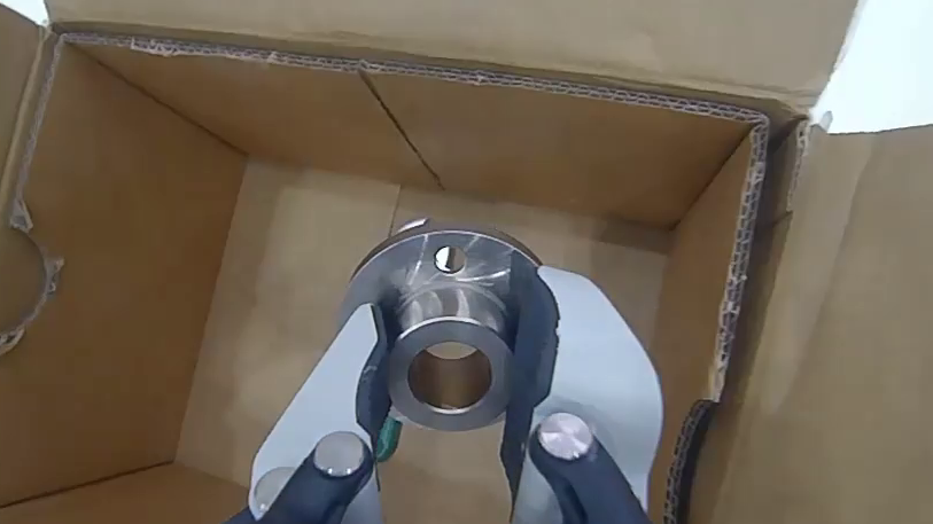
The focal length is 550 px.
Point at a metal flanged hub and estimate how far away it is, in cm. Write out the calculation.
Pixel: (440, 286)
Edges: (409, 422), (453, 226)
Size in pixels = sqrt((453 - 409)^2 + (422 - 226)^2) = 201 px
True size ≈ 5.0 cm
Distance = focal length * true size / size in pixels = 550 * 5.0 / 201 = 13.7 cm
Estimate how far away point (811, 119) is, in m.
0.159
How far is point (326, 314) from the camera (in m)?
0.368
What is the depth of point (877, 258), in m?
0.146
